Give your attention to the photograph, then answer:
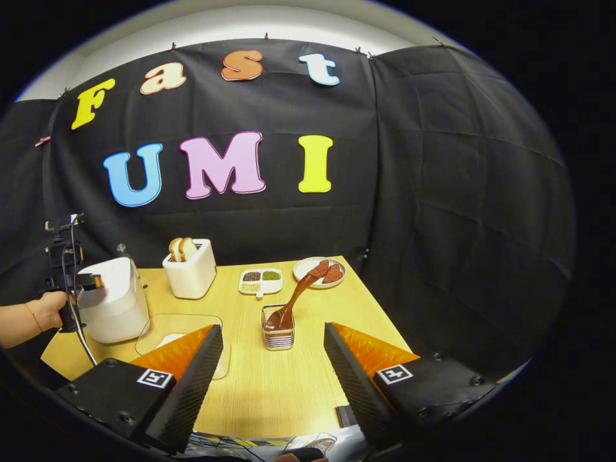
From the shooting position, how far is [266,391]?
0.982ft

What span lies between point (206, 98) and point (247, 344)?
3.476 ft

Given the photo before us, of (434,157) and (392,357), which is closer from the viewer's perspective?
(392,357)

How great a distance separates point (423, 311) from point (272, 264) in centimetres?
77.3

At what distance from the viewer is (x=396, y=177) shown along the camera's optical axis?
93.0 centimetres

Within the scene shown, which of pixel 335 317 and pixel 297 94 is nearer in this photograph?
pixel 335 317

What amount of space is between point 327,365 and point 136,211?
3.278 ft

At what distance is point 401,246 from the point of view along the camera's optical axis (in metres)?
0.954

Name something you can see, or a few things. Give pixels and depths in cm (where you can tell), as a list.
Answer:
- chopstick holder (278, 328): 41.0 cm
- plate (302, 271)
- clear dish (179, 328)

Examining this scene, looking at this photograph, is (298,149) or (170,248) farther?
(298,149)

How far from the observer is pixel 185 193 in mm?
760

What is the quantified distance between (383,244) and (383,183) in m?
0.359

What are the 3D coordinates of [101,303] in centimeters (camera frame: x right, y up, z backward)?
(-46.0, -19.2, -26.0)

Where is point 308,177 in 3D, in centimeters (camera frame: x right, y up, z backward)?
(0.6, 27.6, -91.5)

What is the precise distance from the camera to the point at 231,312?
21.61 inches

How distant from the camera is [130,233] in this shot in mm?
713

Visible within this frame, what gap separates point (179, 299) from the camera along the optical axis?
572mm

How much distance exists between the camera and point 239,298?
0.618 meters
